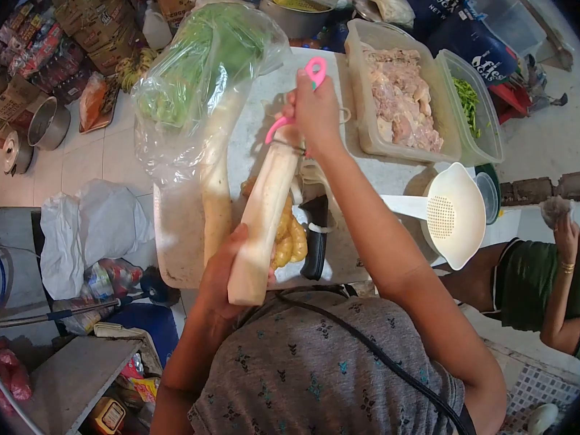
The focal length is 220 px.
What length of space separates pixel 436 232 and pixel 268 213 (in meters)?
0.364

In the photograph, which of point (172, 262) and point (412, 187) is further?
point (412, 187)

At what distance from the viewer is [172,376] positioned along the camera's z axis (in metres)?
0.210

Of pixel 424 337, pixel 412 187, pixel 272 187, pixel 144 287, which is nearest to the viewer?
pixel 424 337

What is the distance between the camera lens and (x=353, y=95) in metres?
0.384

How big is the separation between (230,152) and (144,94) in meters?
0.169

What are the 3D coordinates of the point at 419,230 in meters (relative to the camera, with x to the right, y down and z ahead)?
(0.258, 0.027, 0.394)

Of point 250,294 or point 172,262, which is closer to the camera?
point 250,294

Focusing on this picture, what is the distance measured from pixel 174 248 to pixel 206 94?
23.0 cm

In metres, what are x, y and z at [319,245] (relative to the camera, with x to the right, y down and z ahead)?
(0.045, 0.042, 0.335)

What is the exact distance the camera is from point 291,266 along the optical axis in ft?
1.146

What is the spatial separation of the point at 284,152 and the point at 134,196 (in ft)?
3.257

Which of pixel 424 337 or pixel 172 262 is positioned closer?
pixel 424 337

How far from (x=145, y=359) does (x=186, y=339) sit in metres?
0.631

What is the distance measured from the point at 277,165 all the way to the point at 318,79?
124 mm

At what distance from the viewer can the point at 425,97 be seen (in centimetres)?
37.7

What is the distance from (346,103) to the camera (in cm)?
38.8

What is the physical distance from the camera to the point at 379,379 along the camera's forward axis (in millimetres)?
122

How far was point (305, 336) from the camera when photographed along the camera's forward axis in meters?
0.179

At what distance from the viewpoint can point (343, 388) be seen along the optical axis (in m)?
0.125

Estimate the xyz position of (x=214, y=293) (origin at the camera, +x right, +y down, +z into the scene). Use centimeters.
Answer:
(-7.8, 7.9, 21.4)

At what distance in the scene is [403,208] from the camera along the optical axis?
1.033 feet

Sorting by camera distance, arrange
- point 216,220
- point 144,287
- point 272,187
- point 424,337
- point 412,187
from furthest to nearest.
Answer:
point 144,287 > point 412,187 > point 216,220 > point 272,187 > point 424,337
